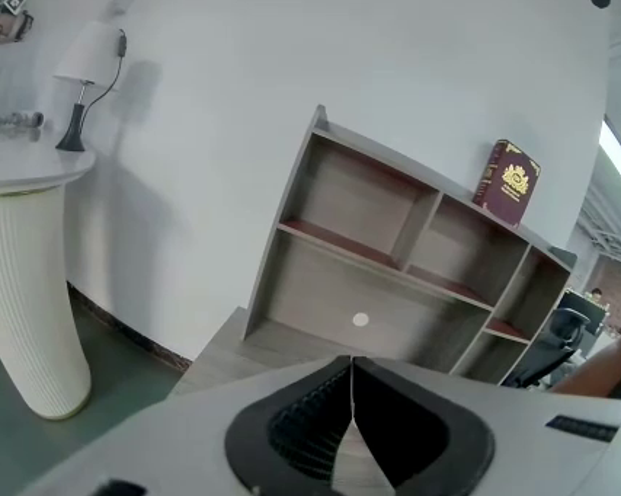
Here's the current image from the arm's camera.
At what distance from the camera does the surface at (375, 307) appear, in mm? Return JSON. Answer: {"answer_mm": 647}
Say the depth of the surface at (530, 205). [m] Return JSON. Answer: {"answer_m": 0.487}
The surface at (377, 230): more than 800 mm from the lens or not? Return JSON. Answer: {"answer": false}
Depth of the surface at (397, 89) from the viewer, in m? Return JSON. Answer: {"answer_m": 0.471}
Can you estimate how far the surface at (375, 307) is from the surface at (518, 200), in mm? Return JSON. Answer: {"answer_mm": 538}
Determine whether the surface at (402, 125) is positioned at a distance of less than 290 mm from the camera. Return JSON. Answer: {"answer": false}
